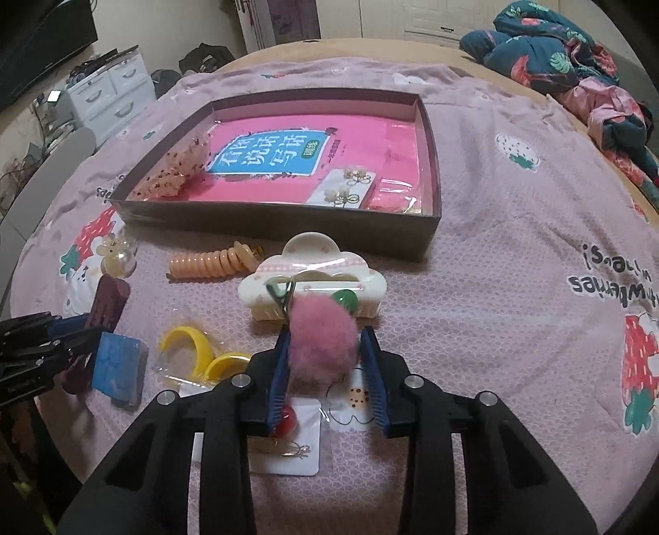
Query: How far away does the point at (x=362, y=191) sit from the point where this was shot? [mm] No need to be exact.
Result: 181
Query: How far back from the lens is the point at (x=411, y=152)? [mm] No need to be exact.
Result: 225
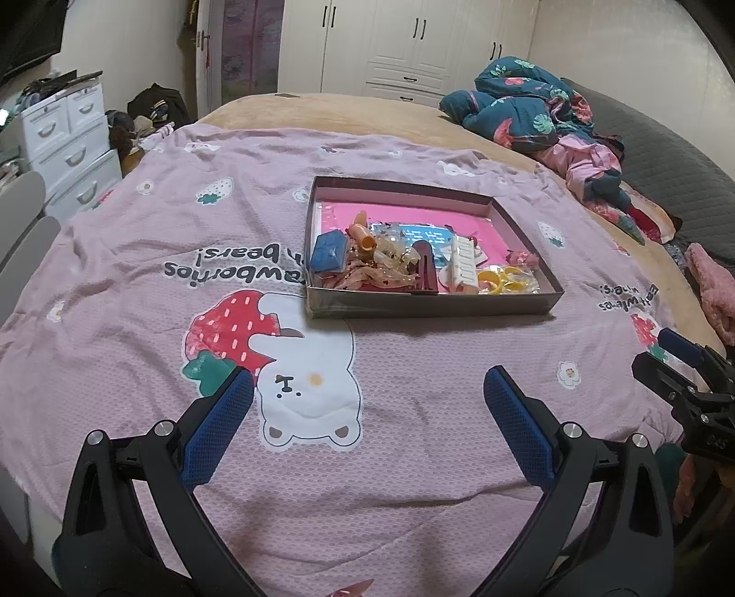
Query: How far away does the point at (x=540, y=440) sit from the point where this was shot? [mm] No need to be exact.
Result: 65
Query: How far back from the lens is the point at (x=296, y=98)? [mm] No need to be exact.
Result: 1163
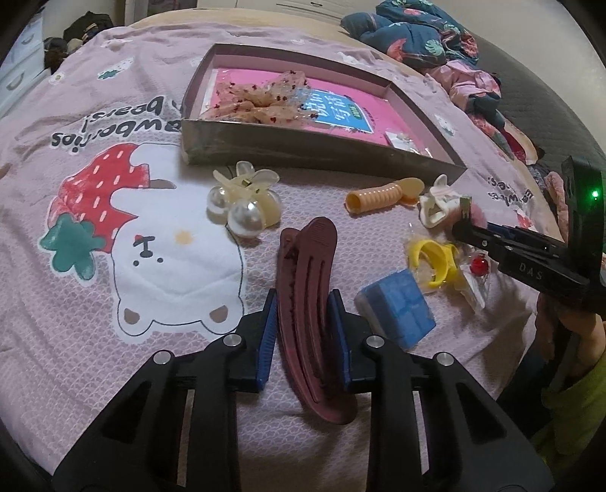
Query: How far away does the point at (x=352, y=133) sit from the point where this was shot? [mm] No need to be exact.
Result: 237
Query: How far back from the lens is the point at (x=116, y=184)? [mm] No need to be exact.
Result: 123
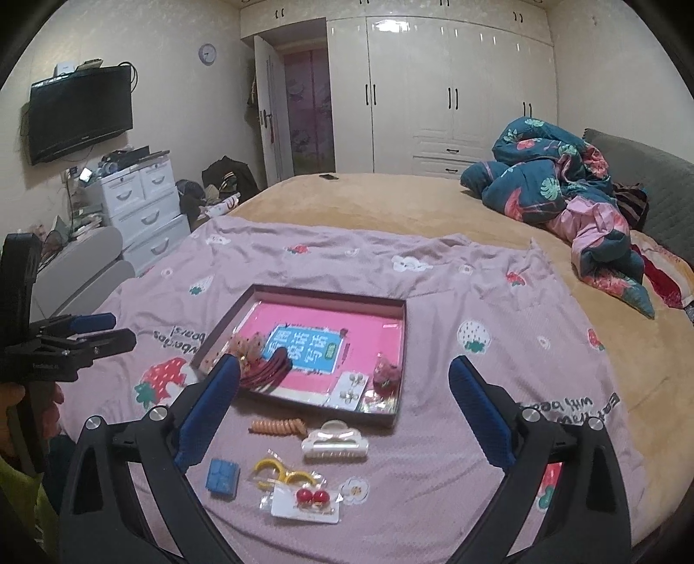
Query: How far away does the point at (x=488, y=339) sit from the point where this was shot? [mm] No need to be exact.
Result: 393
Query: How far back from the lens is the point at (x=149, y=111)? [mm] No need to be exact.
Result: 1227
